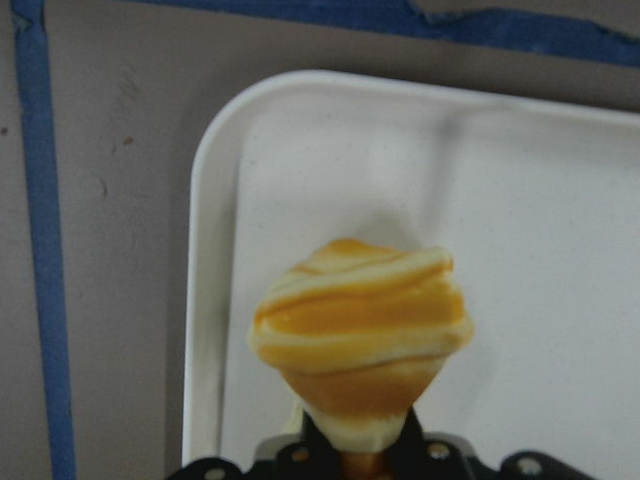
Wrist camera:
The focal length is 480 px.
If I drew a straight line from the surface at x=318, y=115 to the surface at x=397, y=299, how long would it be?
5.8 cm.
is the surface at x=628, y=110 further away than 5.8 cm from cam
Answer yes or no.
Yes.
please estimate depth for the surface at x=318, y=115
14.0 cm.
